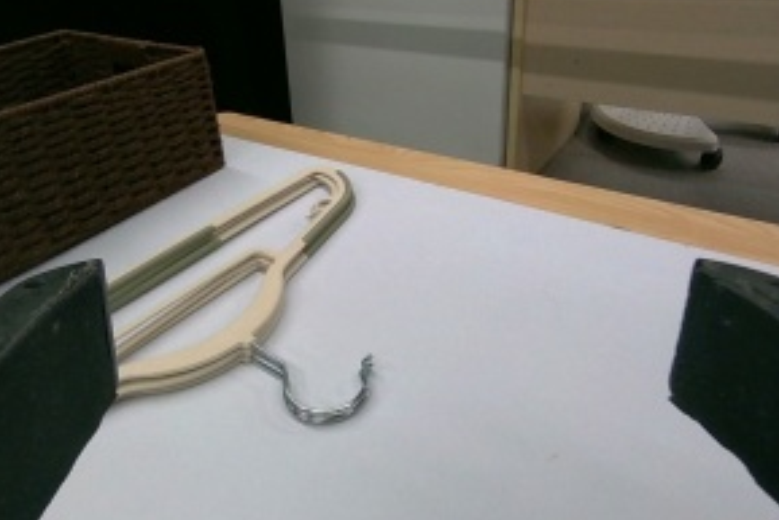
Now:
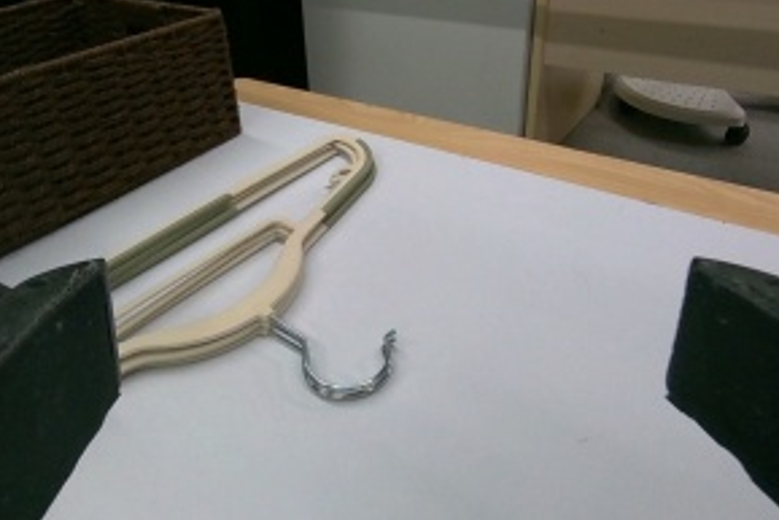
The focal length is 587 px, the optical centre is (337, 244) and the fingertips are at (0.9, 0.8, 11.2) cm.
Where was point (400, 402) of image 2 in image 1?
[378, 425]
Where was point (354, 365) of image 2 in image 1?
[333, 389]
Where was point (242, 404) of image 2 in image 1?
[224, 430]
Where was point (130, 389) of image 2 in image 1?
[113, 418]
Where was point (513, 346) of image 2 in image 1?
[488, 367]
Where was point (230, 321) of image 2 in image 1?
[213, 349]
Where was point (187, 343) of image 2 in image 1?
[171, 371]
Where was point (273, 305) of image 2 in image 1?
[254, 333]
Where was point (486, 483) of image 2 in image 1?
[462, 500]
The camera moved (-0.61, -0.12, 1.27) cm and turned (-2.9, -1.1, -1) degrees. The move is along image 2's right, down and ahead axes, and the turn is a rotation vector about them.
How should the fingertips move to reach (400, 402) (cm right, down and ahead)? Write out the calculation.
Same point in image 1: (378, 425)
Lens distortion: small
With the camera's turn undone = (378, 425) rotated by (2.9, 1.1, 1) degrees = (386, 394)
Disparity in x = 386 − 400 = -14 px
Pixels from centre = 386 − 337 = 49 px
Depth = (focal length × move right − pixels from centre × move ahead) ÷ disparity = (587 × (-0.61) − 49 × 1.27) ÷ (-14) = (-358.07 − 62.23) ÷ (-14) = -420.3 ÷ (-14) = 30.0 cm
Right of the camera = (x − centre x) × depth ÷ focal length = (400 − 337) × 30.0 ÷ 587 = 3.2 cm
Down from the camera = (y − centre y) × depth ÷ focal length = (402 − 244) × 30.0 ÷ 587 = 8.1 cm
From the fingertips = (right, down, depth) − fingertips = (3.2, 8.1, 30.0) − (0.9, 0.8, 11.2) = (2.3, 7.3, 18.8) cm
Between the fingers? no
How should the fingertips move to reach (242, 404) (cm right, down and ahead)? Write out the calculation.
Same point in image 1: (224, 430)
Lens distortion: small
With the camera's turn undone = (224, 430) rotated by (2.9, 1.1, 1) degrees = (234, 395)
Disparity in y = 395 − 404 = -9 px, too small to triangulate
Estimated depth ≈ 30.5 cm
Right of the camera = (x − centre x) × depth ÷ focal length = (242 − 337) × 30.5 ÷ 587 = -4.9 cm
Down from the camera = (y − centre y) × depth ÷ focal length = (404 − 244) × 30.5 ÷ 587 = 8.3 cm
From the fingertips = (right, down, depth) − fingertips = (-4.9, 8.3, 30.5) − (0.9, 0.8, 11.2) = (-5.8, 7.5, 19.3) cm
Between the fingers? no
